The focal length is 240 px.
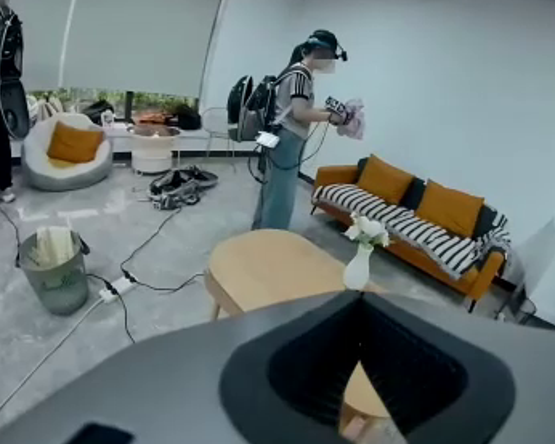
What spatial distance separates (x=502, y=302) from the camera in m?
1.424

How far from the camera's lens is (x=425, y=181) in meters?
1.942

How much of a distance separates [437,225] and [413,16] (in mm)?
2110

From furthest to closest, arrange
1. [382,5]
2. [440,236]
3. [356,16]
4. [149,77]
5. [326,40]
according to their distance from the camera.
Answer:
[149,77], [356,16], [382,5], [440,236], [326,40]

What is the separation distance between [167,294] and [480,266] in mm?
1923

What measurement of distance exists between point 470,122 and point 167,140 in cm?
312.3

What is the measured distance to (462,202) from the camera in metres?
1.592

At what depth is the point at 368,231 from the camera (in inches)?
32.79

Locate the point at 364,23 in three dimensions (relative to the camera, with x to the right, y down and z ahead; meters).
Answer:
(0.843, -2.223, 2.026)

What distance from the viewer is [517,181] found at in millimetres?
1310

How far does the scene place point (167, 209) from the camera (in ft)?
7.024

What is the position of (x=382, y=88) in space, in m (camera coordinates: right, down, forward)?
(1.023, -1.372, 2.078)

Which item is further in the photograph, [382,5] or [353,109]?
[382,5]

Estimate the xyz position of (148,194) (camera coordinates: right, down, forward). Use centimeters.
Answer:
(-117.7, -21.2, 222.1)

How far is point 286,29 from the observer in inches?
115.65

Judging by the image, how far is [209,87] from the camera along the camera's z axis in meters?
2.937

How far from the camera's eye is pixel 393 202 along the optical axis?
2.044m

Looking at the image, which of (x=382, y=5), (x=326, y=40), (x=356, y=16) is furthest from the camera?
(x=356, y=16)

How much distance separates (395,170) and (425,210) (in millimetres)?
492

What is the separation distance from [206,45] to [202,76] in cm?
40.2

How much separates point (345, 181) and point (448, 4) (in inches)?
82.21

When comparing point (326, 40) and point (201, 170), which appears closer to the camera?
point (326, 40)

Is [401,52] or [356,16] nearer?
[401,52]
